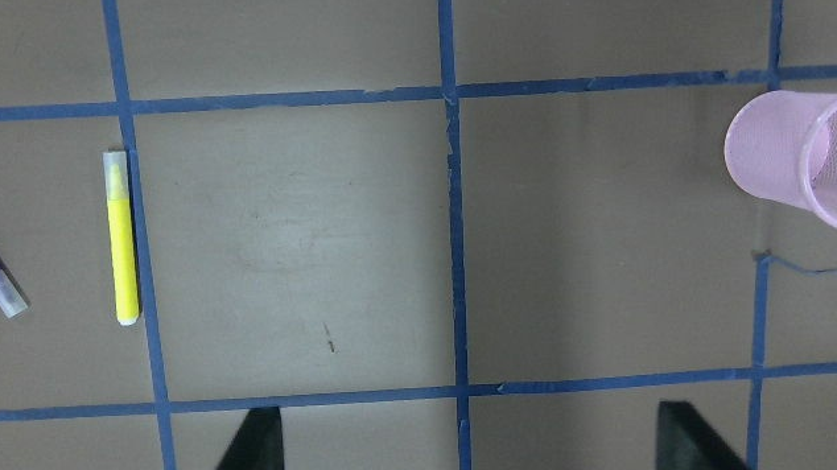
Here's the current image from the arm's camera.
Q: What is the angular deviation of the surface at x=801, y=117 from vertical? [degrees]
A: 2
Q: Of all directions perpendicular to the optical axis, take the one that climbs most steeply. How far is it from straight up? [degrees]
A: 76
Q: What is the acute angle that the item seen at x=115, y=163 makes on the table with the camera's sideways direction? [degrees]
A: 89
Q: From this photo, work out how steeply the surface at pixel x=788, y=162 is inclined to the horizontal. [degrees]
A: 84
